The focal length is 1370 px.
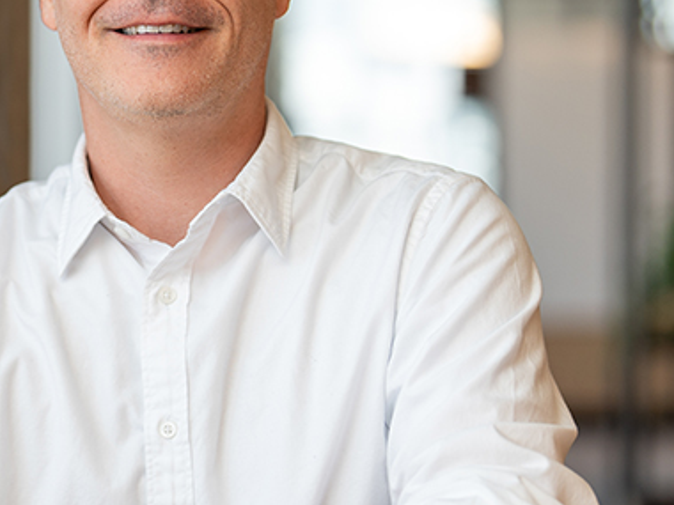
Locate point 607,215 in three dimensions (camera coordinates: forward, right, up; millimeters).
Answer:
(8992, 1735, 242)

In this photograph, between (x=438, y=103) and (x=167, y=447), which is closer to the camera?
(x=167, y=447)

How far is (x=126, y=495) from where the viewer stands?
4.56 ft

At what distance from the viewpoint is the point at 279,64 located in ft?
31.4

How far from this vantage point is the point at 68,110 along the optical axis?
9682 mm

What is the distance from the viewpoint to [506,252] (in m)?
1.36

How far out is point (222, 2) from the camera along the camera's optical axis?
4.60 ft

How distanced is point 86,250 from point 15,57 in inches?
27.9

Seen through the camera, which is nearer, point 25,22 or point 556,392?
point 556,392

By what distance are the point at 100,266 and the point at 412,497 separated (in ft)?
1.38

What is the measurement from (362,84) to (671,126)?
2.10 m

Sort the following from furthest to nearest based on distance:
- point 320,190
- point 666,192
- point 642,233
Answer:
point 666,192 > point 642,233 > point 320,190

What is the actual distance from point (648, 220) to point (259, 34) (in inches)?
180

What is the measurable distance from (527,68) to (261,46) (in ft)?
26.2

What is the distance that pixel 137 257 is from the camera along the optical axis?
4.77 feet

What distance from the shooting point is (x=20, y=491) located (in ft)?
4.54

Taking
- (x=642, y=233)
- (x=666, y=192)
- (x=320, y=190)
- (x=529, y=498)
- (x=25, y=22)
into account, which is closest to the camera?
(x=529, y=498)

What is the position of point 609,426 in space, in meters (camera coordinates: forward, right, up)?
(7.70, 1.49, -0.95)

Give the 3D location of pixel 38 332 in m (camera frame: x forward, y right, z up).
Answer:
(1.41, -0.31, -0.08)

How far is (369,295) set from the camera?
138 cm

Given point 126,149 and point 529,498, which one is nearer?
point 529,498

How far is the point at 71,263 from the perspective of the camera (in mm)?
1439

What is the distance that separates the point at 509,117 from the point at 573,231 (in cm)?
86
